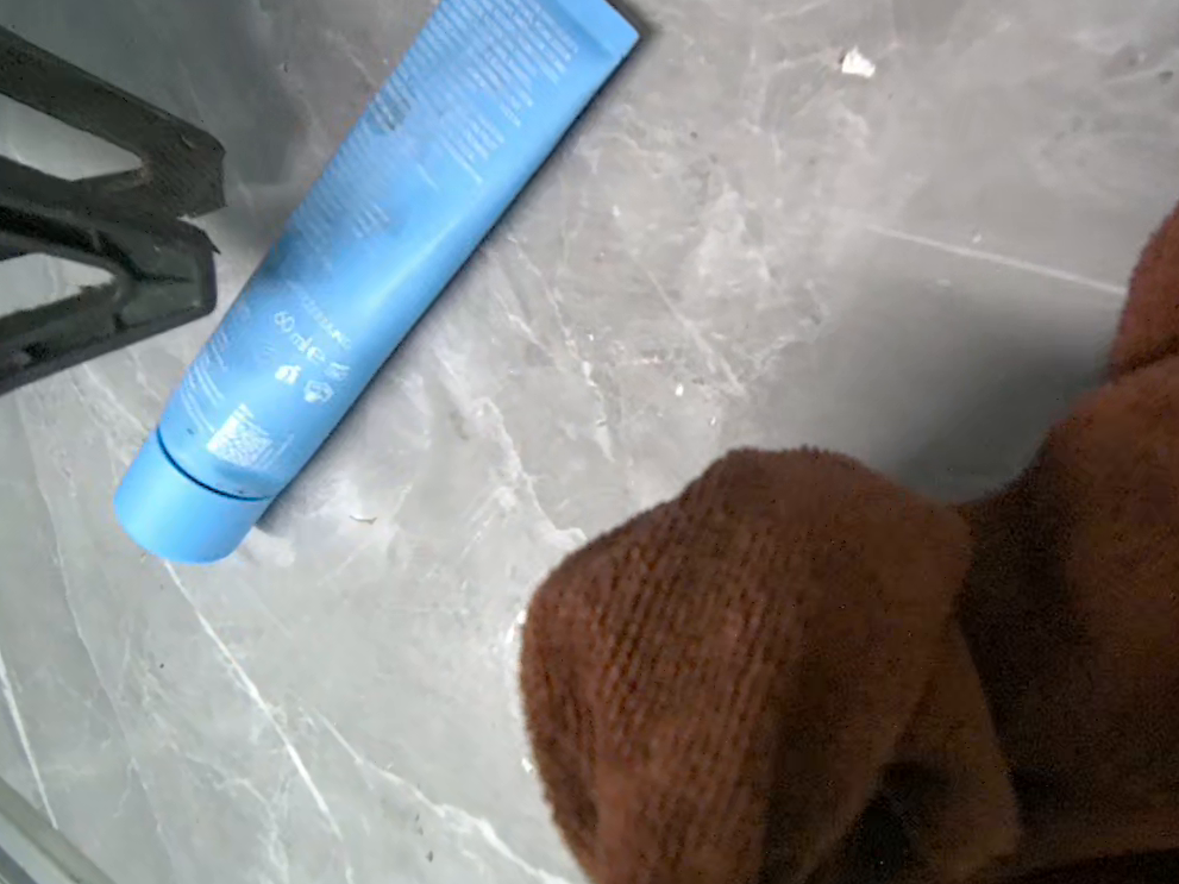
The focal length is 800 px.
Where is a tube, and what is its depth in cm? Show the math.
Position in the image: (521, 46)
Endpoints: (299, 207), (427, 307)
Apparent size = √((427 - 299)² + (307 - 207)²) = 162 px
Real size ≈ 3.4 cm
Distance from the camera = focal length × real size / apparent size = 800 × 3.4 / 162 = 16.8 cm
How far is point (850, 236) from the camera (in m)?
0.136
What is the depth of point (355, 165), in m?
0.166
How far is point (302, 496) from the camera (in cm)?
19.8
